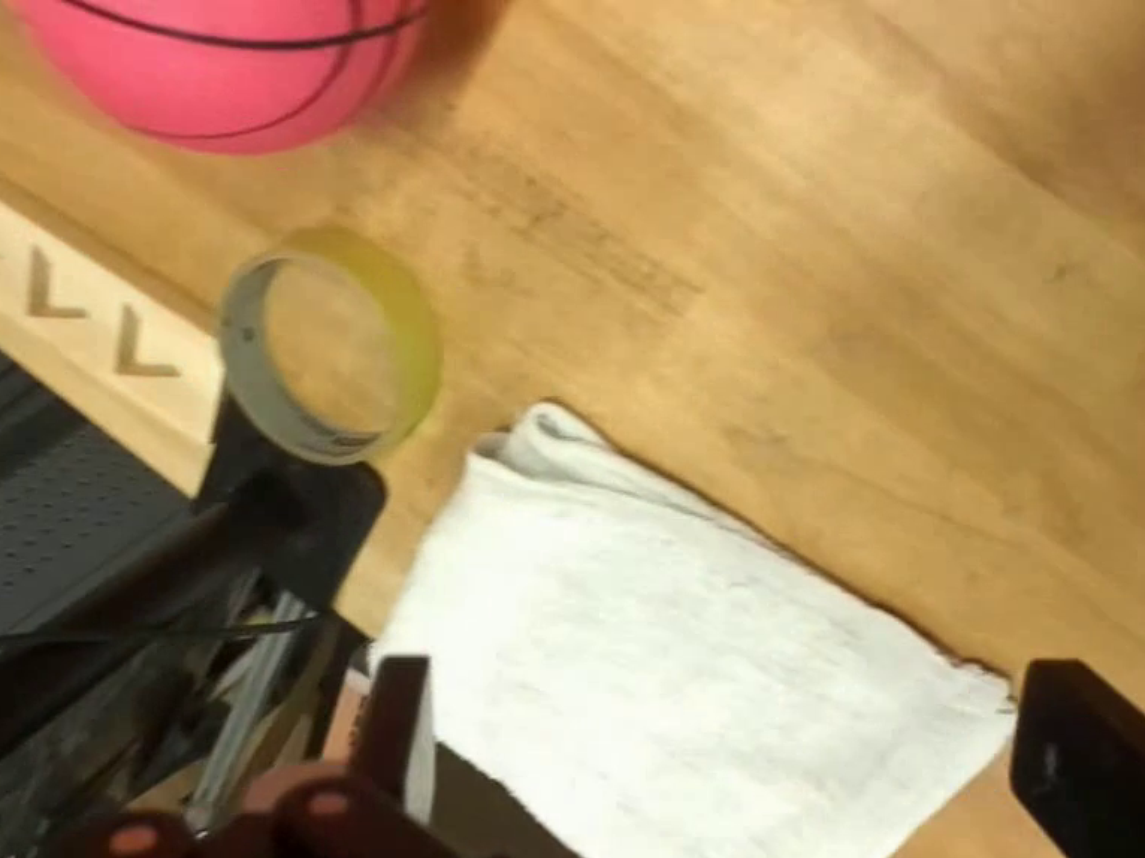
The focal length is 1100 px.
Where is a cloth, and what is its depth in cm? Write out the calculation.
Pixel: (694, 628)
Edges: (421, 546), (902, 843)
Size in pixels = sqrt((902 - 421)^2 + (843 - 546)^2) = 565 px
True size: about 21.0 cm
Depth = focal length * true size / size in pixels = 1100 * 21.0 / 565 = 40.9 cm
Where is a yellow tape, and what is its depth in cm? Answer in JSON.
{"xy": [413, 340], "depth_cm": 38.4}
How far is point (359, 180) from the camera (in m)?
0.380
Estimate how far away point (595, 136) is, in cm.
33.6
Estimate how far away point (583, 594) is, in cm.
40.8
